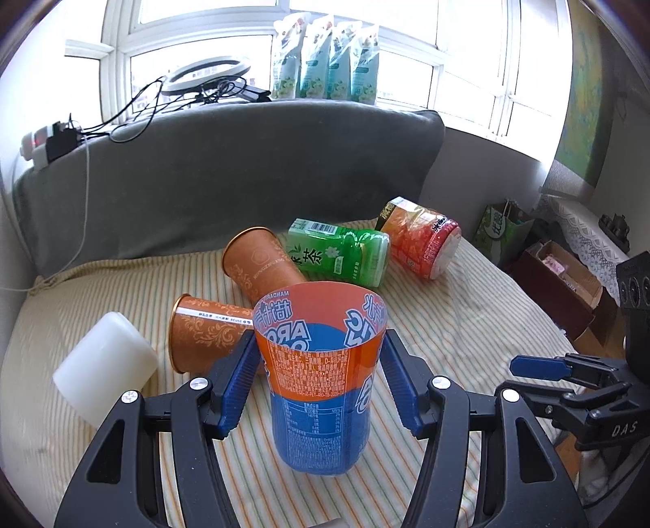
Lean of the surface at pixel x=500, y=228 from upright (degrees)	3°
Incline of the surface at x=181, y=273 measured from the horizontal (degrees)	0°
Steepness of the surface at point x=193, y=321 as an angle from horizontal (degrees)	21°
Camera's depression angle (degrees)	40°
